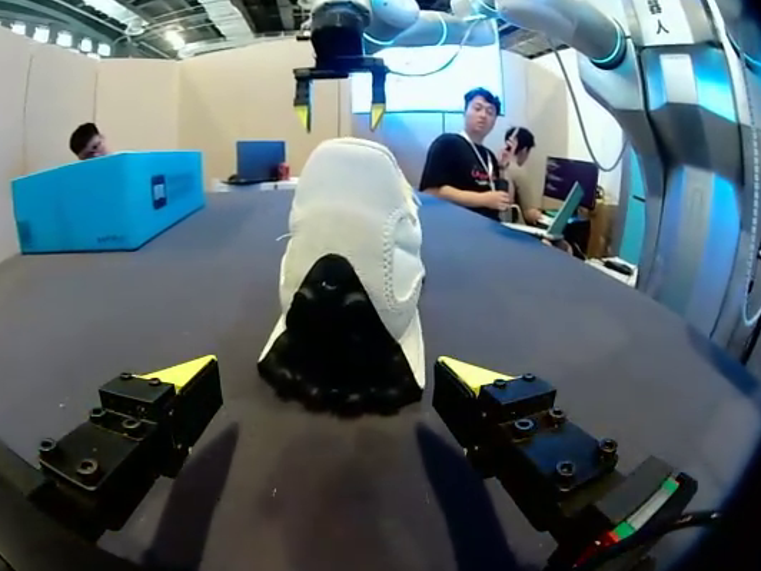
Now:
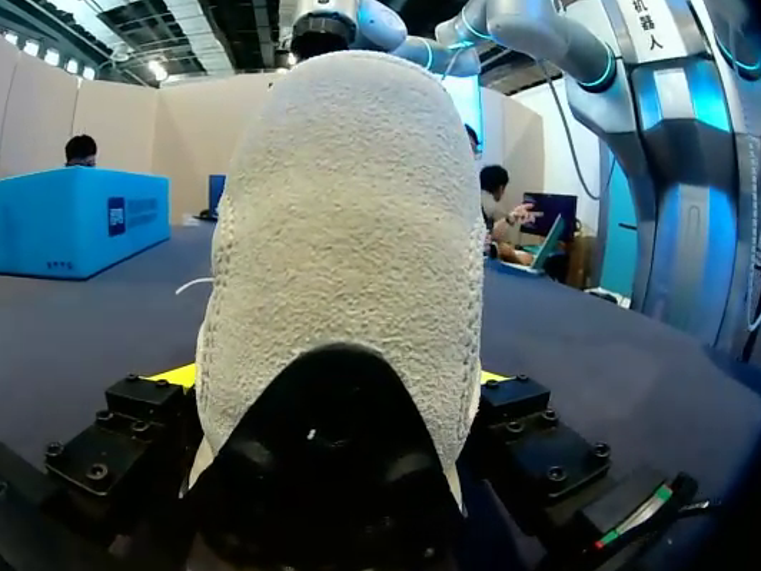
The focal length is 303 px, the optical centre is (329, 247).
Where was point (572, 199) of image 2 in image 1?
[594, 166]
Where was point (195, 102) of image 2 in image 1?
[217, 70]
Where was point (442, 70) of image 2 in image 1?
[458, 42]
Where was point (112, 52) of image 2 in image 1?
[126, 27]
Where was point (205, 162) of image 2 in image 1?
[231, 127]
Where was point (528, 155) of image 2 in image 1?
[553, 118]
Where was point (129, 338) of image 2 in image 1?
[188, 294]
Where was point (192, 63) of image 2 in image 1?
[210, 30]
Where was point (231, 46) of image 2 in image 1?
[248, 11]
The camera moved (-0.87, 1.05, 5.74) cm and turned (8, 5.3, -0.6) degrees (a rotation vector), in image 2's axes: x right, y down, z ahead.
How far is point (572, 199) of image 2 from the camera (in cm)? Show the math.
Match in image 1: (594, 166)
Lens distortion: too large to triangulate
Depth ≈ 170.7 cm
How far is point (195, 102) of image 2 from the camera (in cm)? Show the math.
Match in image 1: (217, 70)
Lens distortion: too large to triangulate
Depth ≈ 221.2 cm
